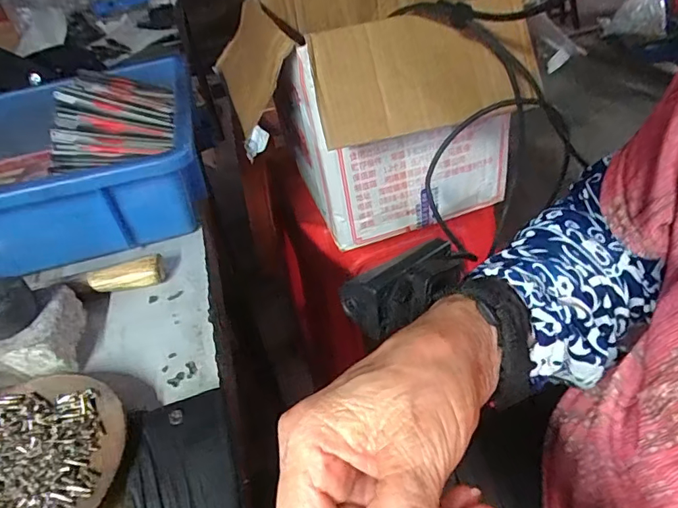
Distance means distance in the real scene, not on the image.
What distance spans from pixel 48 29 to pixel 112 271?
1.995ft

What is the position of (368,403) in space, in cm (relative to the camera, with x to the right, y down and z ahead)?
(1.1, 5.5, 18.2)

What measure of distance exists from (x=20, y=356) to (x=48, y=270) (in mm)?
129

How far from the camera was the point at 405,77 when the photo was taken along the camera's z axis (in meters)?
0.446

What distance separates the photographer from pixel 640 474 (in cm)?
23.3

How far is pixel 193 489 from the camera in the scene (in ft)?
0.721

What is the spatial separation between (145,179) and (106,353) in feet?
0.410

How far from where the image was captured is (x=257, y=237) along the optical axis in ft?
4.304

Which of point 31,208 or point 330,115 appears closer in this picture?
point 31,208

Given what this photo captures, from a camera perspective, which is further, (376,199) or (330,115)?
(376,199)

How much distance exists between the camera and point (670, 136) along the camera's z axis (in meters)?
0.229

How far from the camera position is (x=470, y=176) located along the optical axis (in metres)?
0.563

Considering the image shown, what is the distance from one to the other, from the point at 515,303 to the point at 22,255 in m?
0.360

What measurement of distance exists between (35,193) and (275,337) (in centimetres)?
86.2

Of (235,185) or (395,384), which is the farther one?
(235,185)

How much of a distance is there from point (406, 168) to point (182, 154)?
262 millimetres

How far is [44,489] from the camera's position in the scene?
22.5 cm

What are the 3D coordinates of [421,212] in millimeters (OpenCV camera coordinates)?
(98, -49, 579)

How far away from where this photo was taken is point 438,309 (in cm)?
22.4

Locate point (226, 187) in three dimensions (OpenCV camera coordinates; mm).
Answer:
(-374, -220, 1632)

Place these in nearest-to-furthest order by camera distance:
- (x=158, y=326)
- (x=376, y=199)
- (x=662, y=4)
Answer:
(x=158, y=326)
(x=376, y=199)
(x=662, y=4)

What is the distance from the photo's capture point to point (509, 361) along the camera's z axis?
0.765 ft

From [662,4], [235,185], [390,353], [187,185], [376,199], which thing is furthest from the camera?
[662,4]
